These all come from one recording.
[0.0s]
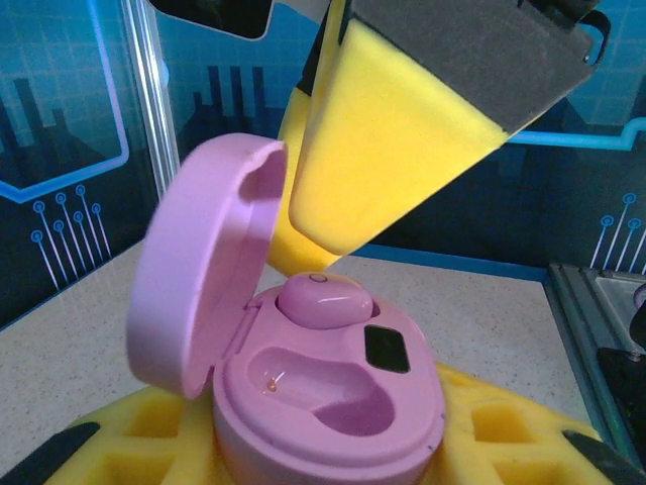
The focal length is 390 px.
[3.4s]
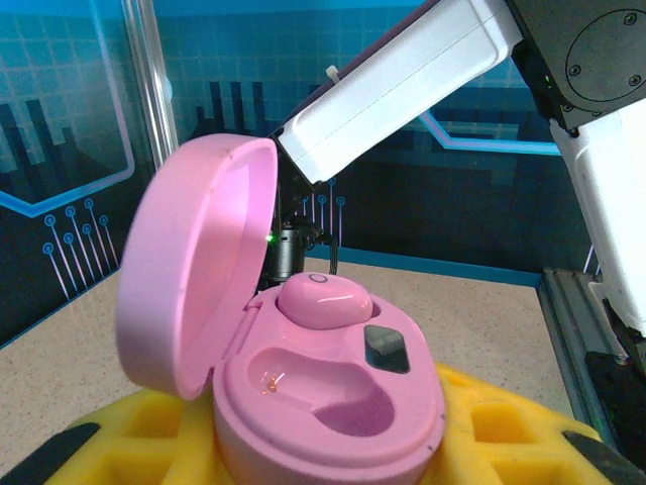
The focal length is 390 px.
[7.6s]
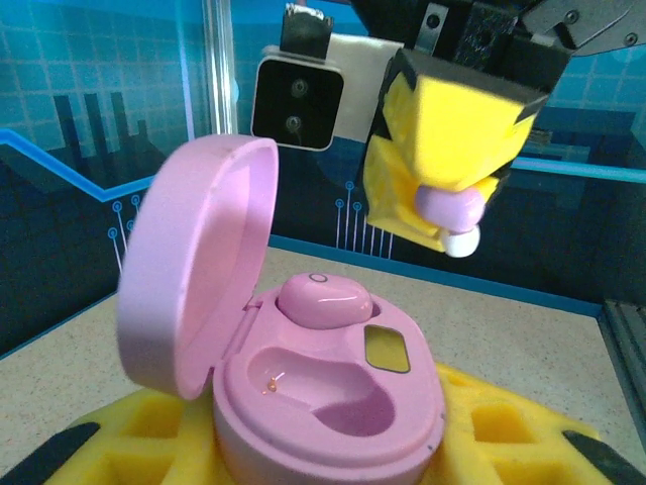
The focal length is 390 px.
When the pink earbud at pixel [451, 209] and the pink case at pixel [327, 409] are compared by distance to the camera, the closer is the pink case.
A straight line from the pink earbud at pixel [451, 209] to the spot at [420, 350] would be 5 centimetres long.
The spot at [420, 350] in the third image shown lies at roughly 8 centimetres from the camera.
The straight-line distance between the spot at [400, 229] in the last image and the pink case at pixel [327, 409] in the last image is 8 centimetres.
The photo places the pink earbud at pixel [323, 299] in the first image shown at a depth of 8 centimetres.
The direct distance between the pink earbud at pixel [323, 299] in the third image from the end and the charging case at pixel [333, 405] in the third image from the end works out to 2 centimetres.
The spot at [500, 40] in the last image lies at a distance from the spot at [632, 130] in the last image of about 53 centimetres.
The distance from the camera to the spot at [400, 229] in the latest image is 14 centimetres.
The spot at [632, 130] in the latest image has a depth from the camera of 54 centimetres.
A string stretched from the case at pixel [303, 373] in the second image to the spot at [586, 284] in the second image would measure 70 centimetres.
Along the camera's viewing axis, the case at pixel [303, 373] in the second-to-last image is 7 centimetres out.
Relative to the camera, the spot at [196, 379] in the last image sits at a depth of 6 centimetres.
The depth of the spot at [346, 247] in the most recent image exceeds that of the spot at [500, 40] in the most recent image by 65 centimetres.
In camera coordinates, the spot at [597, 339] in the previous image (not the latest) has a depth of 51 centimetres.
